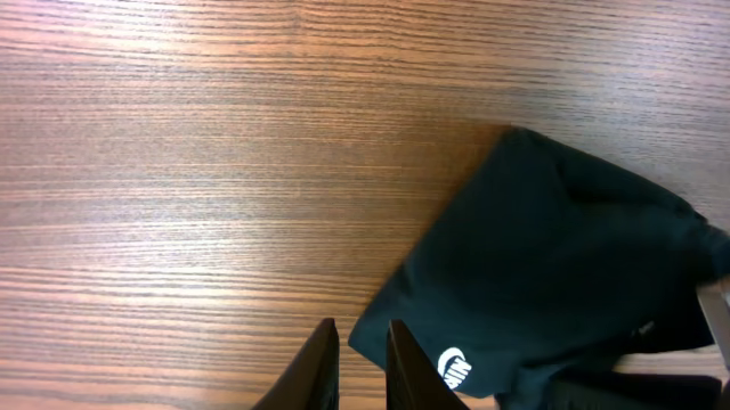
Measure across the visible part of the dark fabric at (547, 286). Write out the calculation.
True size: about 15.7 cm
Edge pixels: (425, 236), (695, 347)
Size in the image = sqrt((695 - 425)^2 + (347 - 236)^2) = 292 px
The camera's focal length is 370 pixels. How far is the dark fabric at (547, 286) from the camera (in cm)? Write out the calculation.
Distance = focal length * true size / size in the image = 370 * 15.7 / 292 = 19.9 cm
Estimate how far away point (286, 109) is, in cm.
18.7
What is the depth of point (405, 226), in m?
0.221
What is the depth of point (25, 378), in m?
0.257
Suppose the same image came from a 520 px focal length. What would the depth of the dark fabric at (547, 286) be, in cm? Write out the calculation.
Distance = focal length * true size / size in the image = 520 * 15.7 / 292 = 28.0 cm
